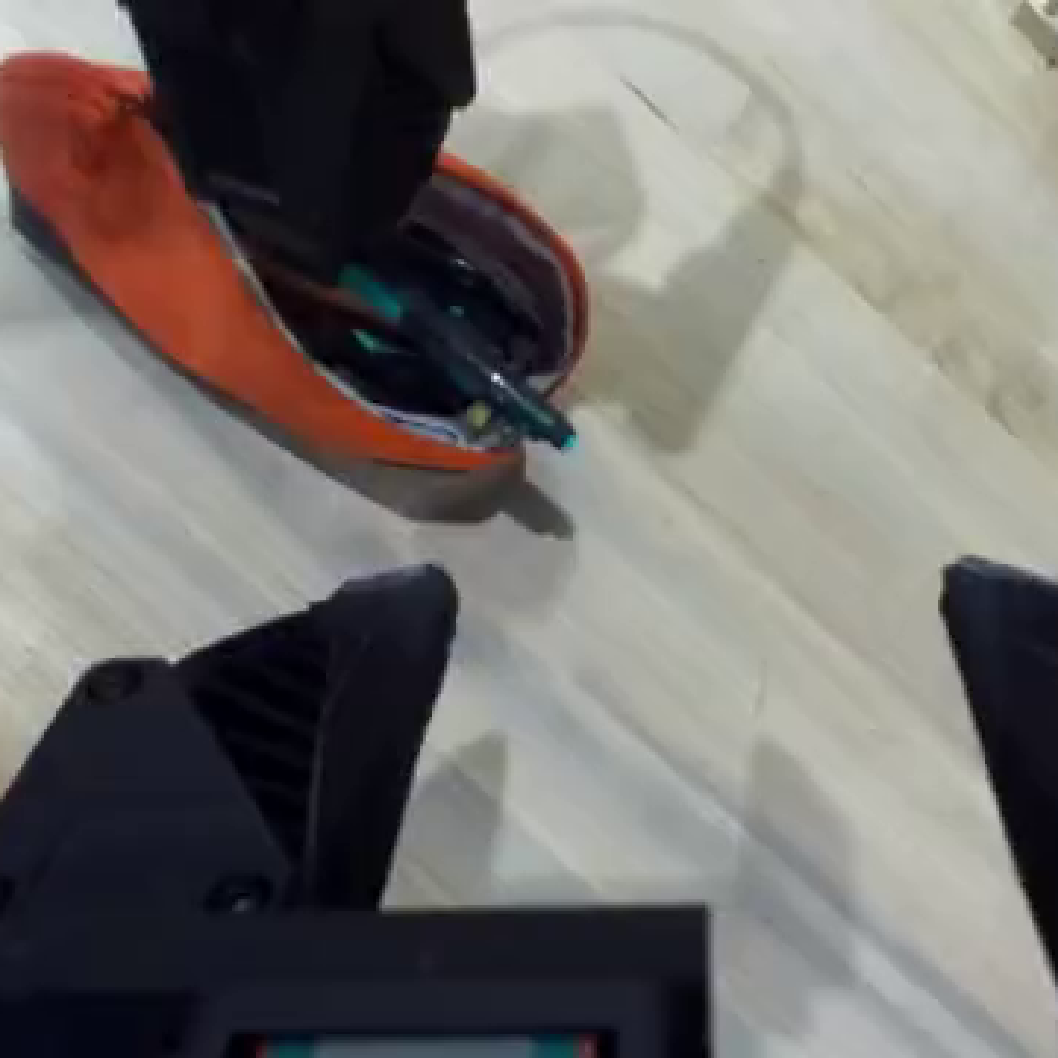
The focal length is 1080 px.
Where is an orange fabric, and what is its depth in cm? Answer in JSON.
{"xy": [86, 160], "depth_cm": 37.2}
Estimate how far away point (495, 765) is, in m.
0.426
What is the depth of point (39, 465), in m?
0.411
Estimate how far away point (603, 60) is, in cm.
51.0
